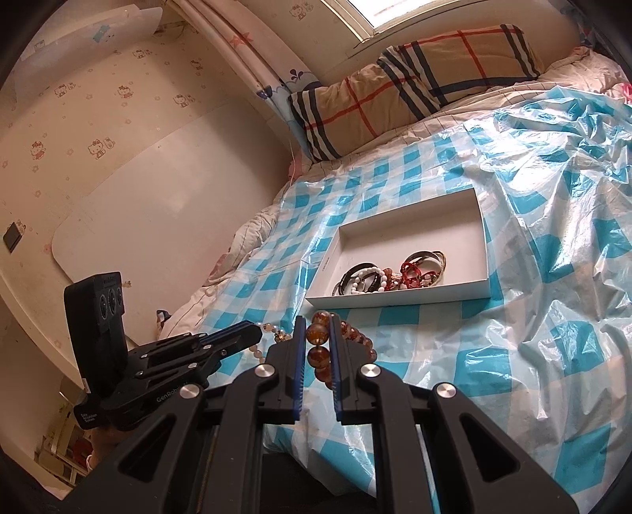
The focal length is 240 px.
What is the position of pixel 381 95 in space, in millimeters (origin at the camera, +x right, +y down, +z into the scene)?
(259, -689, 785)

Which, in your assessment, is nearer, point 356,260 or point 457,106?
point 356,260

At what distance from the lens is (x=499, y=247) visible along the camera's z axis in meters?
0.247

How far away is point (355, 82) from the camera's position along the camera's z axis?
83.0 centimetres

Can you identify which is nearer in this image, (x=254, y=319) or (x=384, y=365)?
(x=384, y=365)

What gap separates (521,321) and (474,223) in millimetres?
183

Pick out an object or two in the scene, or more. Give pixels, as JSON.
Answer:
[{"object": "pale bead bracelet", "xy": [273, 336]}, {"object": "amber bead bracelet", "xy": [318, 356]}]

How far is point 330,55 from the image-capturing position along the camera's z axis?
865 millimetres

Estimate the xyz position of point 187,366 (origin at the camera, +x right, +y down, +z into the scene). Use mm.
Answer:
(-90, 70, 141)

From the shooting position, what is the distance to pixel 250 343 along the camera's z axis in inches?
7.64

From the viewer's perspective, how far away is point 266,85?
36.26 inches

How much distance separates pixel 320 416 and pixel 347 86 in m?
1.149

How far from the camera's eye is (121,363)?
0.432 feet

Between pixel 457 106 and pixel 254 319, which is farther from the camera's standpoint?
pixel 457 106

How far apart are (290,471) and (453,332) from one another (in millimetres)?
243

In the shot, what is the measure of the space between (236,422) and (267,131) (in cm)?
154.2

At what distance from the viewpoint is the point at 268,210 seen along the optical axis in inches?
41.22

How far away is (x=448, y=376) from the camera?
0.614ft
